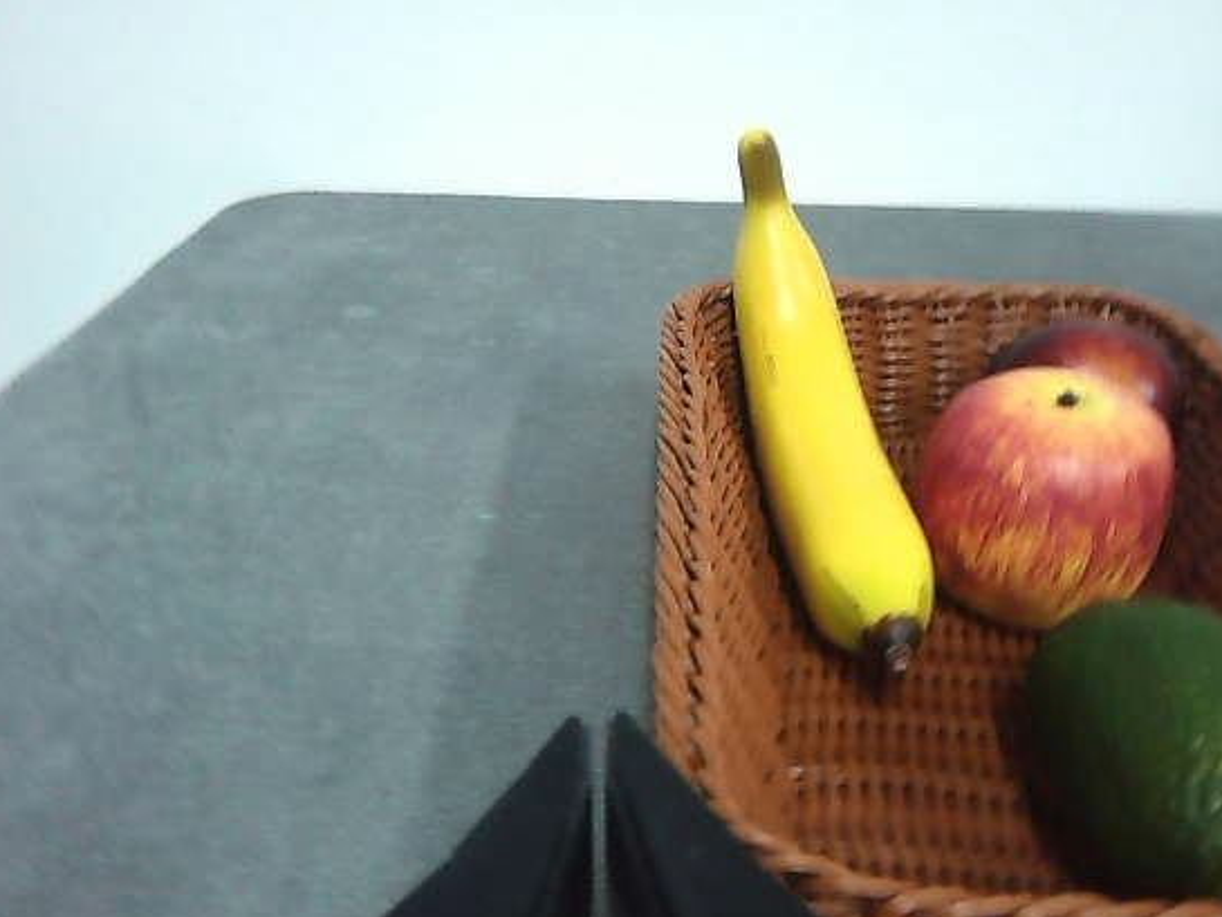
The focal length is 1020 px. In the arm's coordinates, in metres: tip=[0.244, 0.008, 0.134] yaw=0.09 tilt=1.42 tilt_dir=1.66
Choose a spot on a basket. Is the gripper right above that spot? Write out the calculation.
Basket: at (700, 637)
Going straight down, the gripper lands: below the image
Error right in the image ≈ 0.023 m
Error up in the image ≈ 0.089 m
Image right, in the arm's axes = (cos(yaw), sin(yaw)) = (cos(0.09), sin(0.09)) = (0.996, 0.090)
Image up, in the arm's axes = (-sin(yaw), cos(yaw)) = (-0.090, 0.996)
Move = error right * image right + error up * image up = 0.023 * (0.996, 0.090) + 0.089 * (-0.090, 0.996) = (0.015, 0.091) m
Goal = tip + move = (0.244, 0.008) + (0.015, 0.091) = (0.259, 0.099) m
Length of the move = sqrt(0.015^2 + 0.091^2) = 0.092 m
Lined up (within 0.02 m)? 0.092 >= 0.02, so no
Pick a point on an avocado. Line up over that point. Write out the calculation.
Avocado: at (1167, 747)
Going straight down, the gripper lands: below the image
Error right in the image ≈ 0.117 m
Error up in the image ≈ 0.066 m
Image right, in the arm's axes = (cos(yaw), sin(yaw)) = (cos(0.09), sin(0.09)) = (0.996, 0.090)
Image up, in the arm's axes = (-sin(yaw), cos(yaw)) = (-0.090, 0.996)
Move = error right * image right + error up * image up = 0.117 * (0.996, 0.090) + 0.066 * (-0.090, 0.996) = (0.111, 0.076) m
Goal = tip + move = (0.244, 0.008) + (0.111, 0.076) = (0.355, 0.084) m
Length of the move = sqrt(0.111^2 + 0.076^2) = 0.135 m
Already lined up (within 0.02 m)? 0.135 >= 0.02, so no
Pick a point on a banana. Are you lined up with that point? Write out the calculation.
Banana: at (828, 433)
Going straight down, the gripper lands: below the image
Error right in the image ≈ 0.072 m
Error up in the image ≈ 0.196 m
Image right, in the arm's axes = (cos(yaw), sin(yaw)) = (cos(0.09), sin(0.09)) = (0.996, 0.090)
Image up, in the arm's axes = (-sin(yaw), cos(yaw)) = (-0.090, 0.996)
Move = error right * image right + error up * image up = 0.072 * (0.996, 0.090) + 0.196 * (-0.090, 0.996) = (0.054, 0.202) m
Goal = tip + move = (0.244, 0.008) + (0.054, 0.202) = (0.298, 0.210) m
Length of the move = sqrt(0.054^2 + 0.202^2) = 0.209 m
Lined up (within 0.02 m)? 0.209 >= 0.02, so no
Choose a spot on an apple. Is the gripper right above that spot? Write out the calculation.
Apple: at (1048, 498)
Going straight down, the gripper lands: below the image
Error right in the image ≈ 0.122 m
Error up in the image ≈ 0.150 m
Image right, in the arm's axes = (cos(yaw), sin(yaw)) = (cos(0.09), sin(0.09)) = (0.996, 0.090)
Image up, in the arm's axes = (-sin(yaw), cos(yaw)) = (-0.090, 0.996)
Move = error right * image right + error up * image up = 0.122 * (0.996, 0.090) + 0.150 * (-0.090, 0.996) = (0.108, 0.160) m
Goal = tip + move = (0.244, 0.008) + (0.108, 0.160) = (0.352, 0.168) m
Length of the move = sqrt(0.108^2 + 0.160^2) = 0.193 m
Lined up (within 0.02 m)? 0.193 >= 0.02, so no
